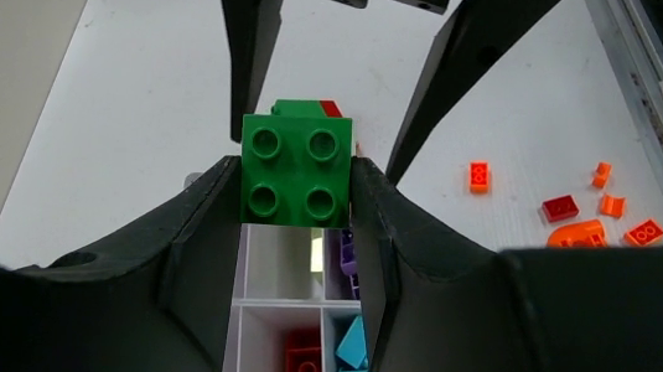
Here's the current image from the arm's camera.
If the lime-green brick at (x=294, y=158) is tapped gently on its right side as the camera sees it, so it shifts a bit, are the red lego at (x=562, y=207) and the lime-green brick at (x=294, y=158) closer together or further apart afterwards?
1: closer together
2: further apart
2: further apart
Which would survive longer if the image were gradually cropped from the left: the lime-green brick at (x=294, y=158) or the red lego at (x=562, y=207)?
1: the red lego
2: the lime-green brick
1: the red lego
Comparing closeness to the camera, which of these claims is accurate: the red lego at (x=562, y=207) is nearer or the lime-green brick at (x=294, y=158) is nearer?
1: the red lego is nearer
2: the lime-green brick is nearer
2: the lime-green brick is nearer
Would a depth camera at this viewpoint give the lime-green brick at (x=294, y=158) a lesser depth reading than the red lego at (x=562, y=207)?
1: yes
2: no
1: yes
